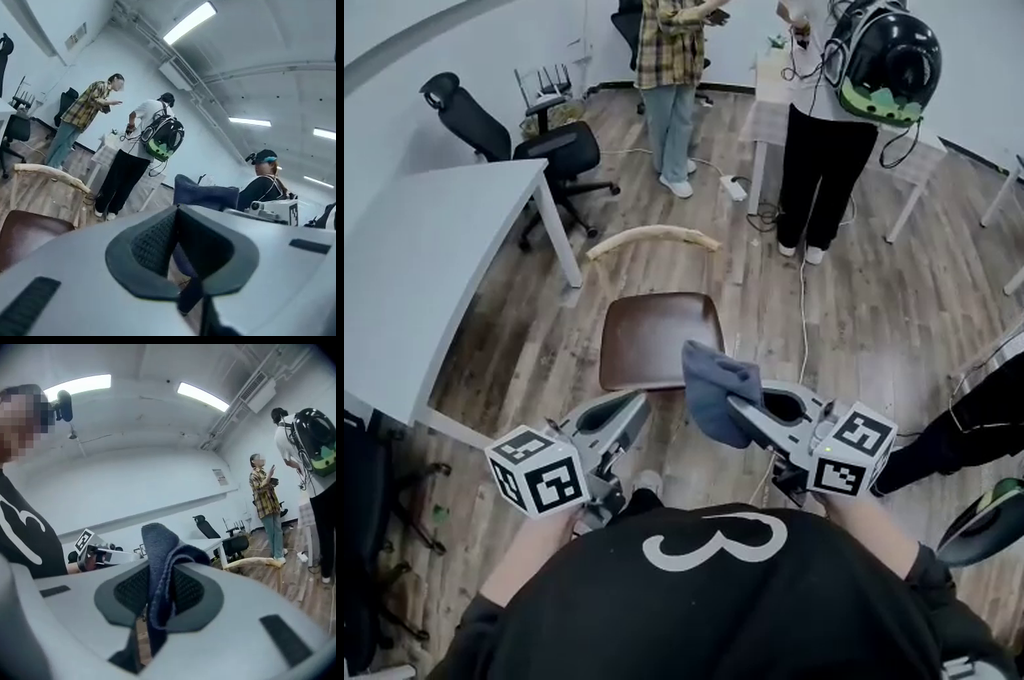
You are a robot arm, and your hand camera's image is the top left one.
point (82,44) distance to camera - 1.7 meters
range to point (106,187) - 1.4 meters
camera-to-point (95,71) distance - 2.2 meters
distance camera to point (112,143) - 1.7 meters
